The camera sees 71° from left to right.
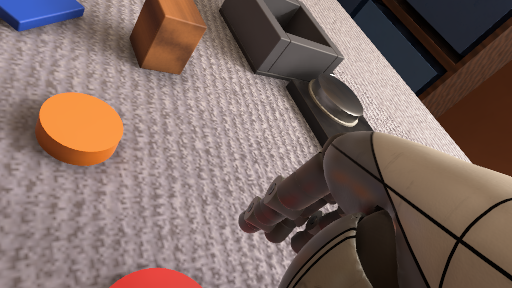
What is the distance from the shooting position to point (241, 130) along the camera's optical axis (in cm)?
41.4

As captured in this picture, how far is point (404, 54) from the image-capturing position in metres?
1.795

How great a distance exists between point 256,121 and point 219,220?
165 millimetres

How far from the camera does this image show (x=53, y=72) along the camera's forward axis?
0.314m

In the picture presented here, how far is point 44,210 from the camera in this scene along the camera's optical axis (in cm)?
23.6

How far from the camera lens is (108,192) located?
27.1 cm

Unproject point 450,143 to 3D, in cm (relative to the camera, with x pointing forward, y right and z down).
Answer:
(84.1, 45.8, -0.1)

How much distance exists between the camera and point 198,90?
0.417m

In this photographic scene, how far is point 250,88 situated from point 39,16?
252 mm

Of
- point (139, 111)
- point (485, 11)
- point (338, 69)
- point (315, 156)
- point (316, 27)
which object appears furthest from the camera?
point (485, 11)

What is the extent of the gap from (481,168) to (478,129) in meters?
3.101

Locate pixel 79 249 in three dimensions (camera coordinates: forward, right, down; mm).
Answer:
(233, -115, 69)

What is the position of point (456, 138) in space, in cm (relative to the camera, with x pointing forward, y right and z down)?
(282.3, 158.6, -4.4)

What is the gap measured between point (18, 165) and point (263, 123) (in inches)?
10.64

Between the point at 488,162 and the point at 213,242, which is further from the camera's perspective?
the point at 488,162

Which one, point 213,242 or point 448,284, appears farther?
point 213,242

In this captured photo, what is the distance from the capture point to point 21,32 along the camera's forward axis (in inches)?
12.70

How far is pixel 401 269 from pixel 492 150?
309.0 centimetres

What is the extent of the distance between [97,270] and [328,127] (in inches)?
13.97

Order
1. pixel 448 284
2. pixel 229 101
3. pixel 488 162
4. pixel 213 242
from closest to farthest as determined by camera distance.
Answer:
pixel 448 284 < pixel 213 242 < pixel 229 101 < pixel 488 162

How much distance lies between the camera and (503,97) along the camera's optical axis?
102.18 inches

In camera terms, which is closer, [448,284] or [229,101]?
[448,284]

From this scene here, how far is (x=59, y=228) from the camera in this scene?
23.5 cm
